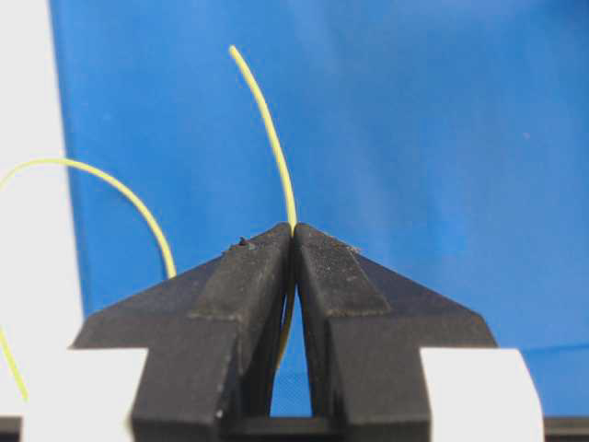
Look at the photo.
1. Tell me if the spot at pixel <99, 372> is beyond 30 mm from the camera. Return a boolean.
True
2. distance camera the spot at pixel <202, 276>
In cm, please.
10.0 cm.
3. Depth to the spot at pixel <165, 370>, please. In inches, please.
2.7 in.
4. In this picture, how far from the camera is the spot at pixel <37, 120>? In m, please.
0.265 m.
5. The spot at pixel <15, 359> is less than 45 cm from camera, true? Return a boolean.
True
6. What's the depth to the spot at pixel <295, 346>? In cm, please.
27.8 cm.
